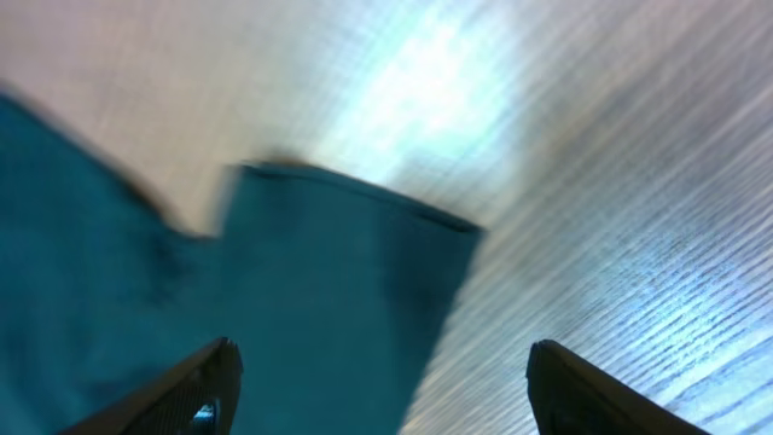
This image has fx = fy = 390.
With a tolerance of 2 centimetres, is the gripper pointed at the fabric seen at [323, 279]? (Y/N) N.
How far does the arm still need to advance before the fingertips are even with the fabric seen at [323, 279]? 7.7 centimetres.
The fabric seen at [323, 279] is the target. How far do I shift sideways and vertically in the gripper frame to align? Left by 2.7 centimetres / down by 2.8 centimetres.
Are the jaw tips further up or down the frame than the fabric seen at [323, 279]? Down.
